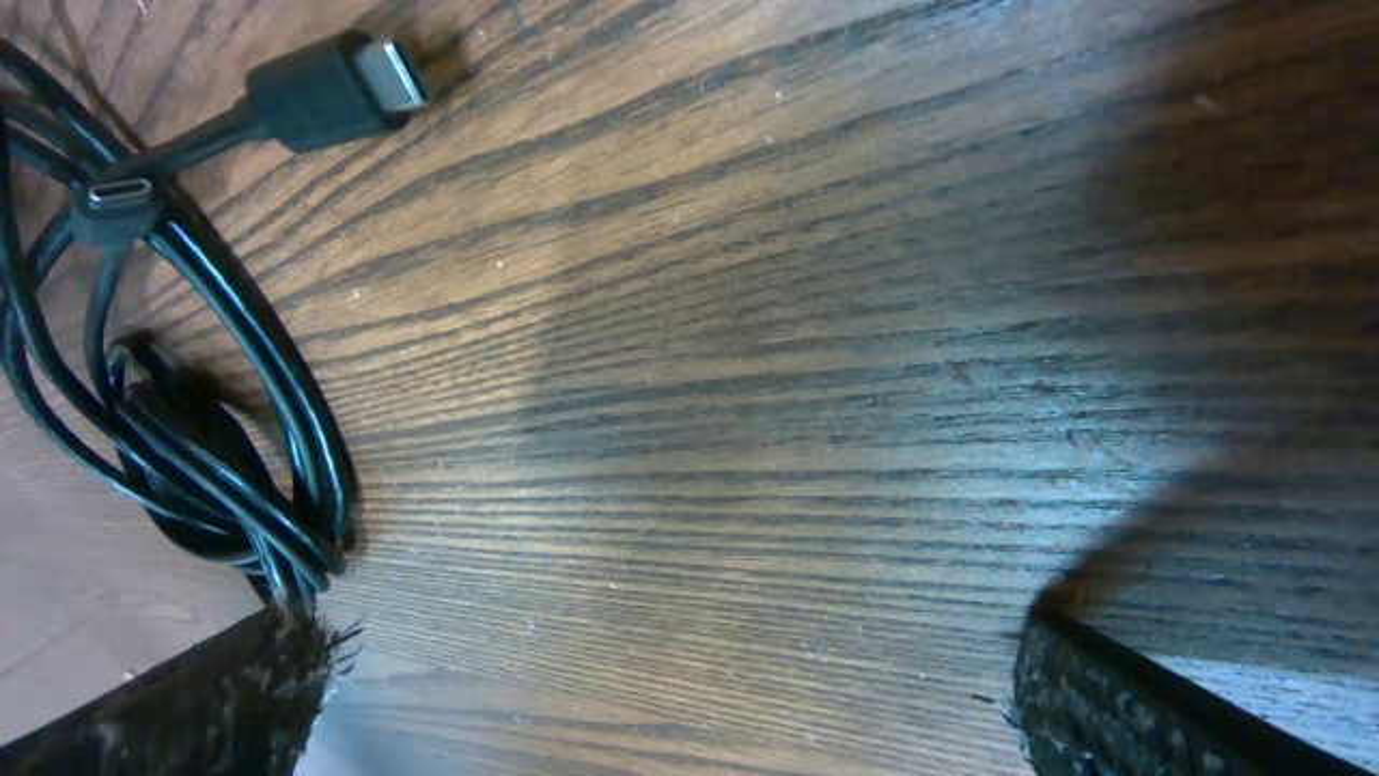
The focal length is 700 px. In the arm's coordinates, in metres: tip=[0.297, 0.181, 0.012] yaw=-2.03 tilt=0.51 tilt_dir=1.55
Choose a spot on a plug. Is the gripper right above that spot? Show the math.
Plug: at (337, 93)
Spot straight below the gripper: (752, 520)
Gap right in the picture ~ -0.062 m
Gap up in the picture ~ 0.060 m
Picture right, in the arm's axes = (cos(yaw), sin(yaw)) = (cos(-2.03), sin(-2.03)) = (-0.443, -0.896)
Picture up, in the arm's axes = (-sin(yaw), cos(yaw)) = (0.896, -0.443)
Move = gap right * picture right + gap up * picture up = -0.062 * (-0.443, -0.896) + 0.060 * (0.896, -0.443) = (0.081, 0.029) m
Target = tip + move = (0.297, 0.181) + (0.081, 0.029) = (0.378, 0.210) m
Distance to move = sqrt(0.081**2 + 0.029**2) = 0.086 m
Lined up (within 0.02 m)? 0.086 >= 0.02, so no
